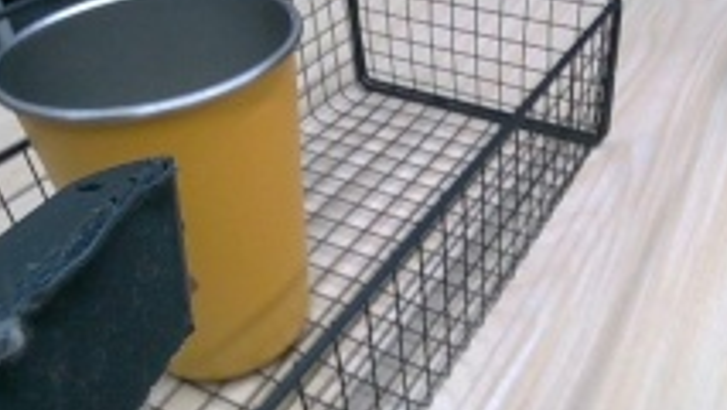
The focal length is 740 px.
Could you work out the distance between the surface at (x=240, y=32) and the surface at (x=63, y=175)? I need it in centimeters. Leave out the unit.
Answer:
7.8
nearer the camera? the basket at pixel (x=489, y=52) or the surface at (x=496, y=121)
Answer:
surface at (x=496, y=121)
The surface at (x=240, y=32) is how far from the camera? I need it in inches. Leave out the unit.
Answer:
10.0
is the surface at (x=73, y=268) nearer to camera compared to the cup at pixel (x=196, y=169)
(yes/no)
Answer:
yes
